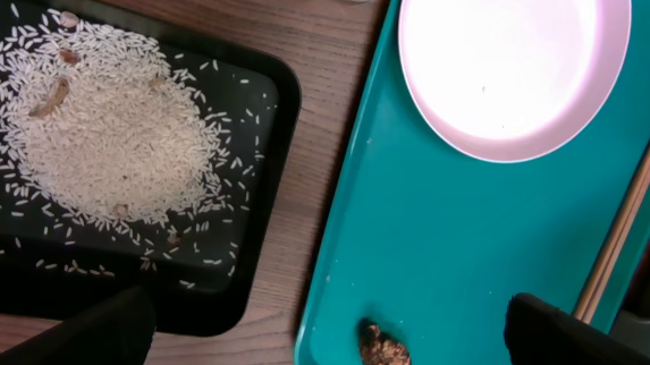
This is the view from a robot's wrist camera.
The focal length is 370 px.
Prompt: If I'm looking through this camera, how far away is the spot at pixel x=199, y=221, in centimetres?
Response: 26.4 cm

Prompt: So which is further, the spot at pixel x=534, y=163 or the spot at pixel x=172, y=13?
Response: The spot at pixel x=534, y=163

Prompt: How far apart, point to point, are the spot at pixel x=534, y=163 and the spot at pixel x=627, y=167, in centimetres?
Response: 10.0 cm

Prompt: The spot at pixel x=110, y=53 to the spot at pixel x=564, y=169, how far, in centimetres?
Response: 35.9 cm

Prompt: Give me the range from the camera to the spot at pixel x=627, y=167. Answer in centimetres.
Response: 32.7 cm

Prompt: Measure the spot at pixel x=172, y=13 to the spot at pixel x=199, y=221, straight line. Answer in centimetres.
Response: 13.9 cm

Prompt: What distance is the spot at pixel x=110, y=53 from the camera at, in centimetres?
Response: 22.8 cm

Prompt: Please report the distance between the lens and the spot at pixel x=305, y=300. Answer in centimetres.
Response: 29.9 cm

